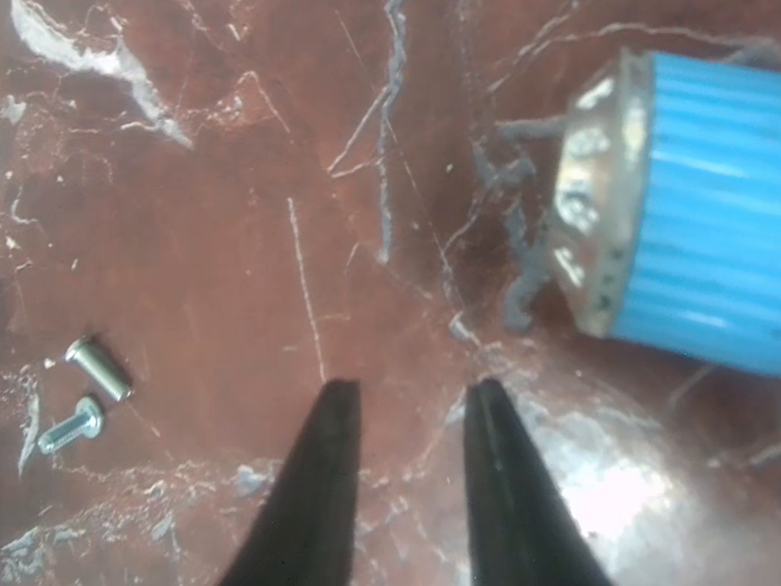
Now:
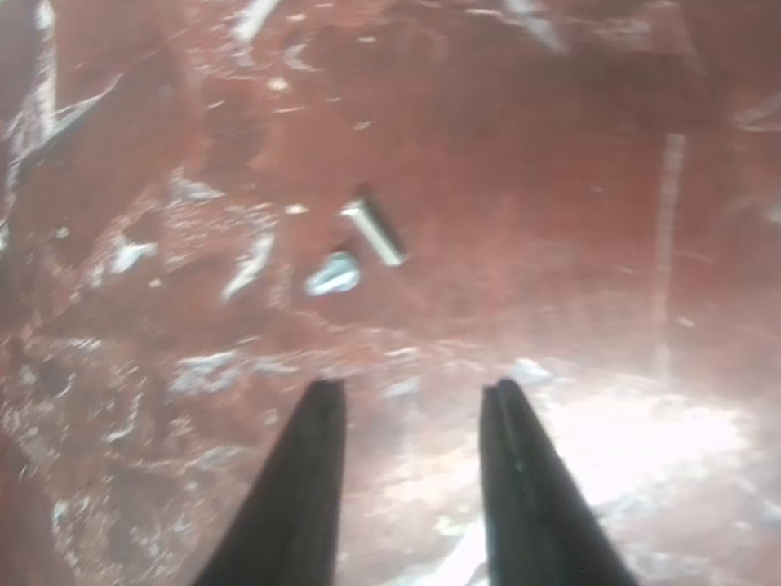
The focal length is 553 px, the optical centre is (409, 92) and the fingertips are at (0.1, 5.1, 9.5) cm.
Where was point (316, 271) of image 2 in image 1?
[75, 423]
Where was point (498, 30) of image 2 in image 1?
[143, 140]
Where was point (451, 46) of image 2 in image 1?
[116, 165]
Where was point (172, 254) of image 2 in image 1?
out of view
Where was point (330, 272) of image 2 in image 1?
[84, 420]
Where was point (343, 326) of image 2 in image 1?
[107, 473]
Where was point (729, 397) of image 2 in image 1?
[400, 460]
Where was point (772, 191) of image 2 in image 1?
[373, 232]
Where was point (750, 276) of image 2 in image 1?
[380, 324]
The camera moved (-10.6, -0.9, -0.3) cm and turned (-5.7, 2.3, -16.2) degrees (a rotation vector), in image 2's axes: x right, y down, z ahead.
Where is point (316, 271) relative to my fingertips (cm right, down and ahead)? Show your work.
Match in image 1: (75, 423)
Lens distortion: small
Corrected for the turn = (75, 423) rotated by (5.7, -2.3, 16.2) degrees = (-11, 256)
Shift in x = -11 - 316 = -327 px
Pixels from centre = -11 - 409 = -420 px
Depth = (focal length * move right - pixels from centre * move ahead) / shift = (553 * (-10.6) - (-420) * (-0.3)) / (-327) = (-5861.8 - 126) / (-327) = -5987.8 / (-327) = 18.3 cm
Right of the camera: about -3.1 cm
Down from the camera: about 5.5 cm
From the fingertips = (right, down, depth) - fingertips = (-3.1, 5.5, 18.3) - (0.1, 5.1, 9.5) = (-3.2, 0.4, 8.8) cm
Between the fingers? no
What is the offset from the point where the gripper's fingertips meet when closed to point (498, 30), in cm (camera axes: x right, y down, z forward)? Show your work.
Match in image 1: (143, 140)
Lens distortion: small
Corrected for the turn = (143, 140) rotated by (5.7, -2.3, 16.2) degrees = (119, 5)
Shift in x = 119 - 498 = -379 px
Pixels from centre = 119 - 409 = -290 px
Depth = (focal length * move right - pixels from centre * move ahead) / shift = (553 * (-10.6) - (-290) * (-0.3)) / (-379) = (-5861.8 - 87) / (-379) = -5948.8 / (-379) = 15.7 cm
Right of the camera: about 2.5 cm
Down from the camera: about -1.6 cm
From the fingertips = (right, down, depth) - fingertips = (2.5, -1.6, 15.7) - (0.1, 5.1, 9.5) = (2.4, -6.7, 6.2) cm
Between the fingers? no
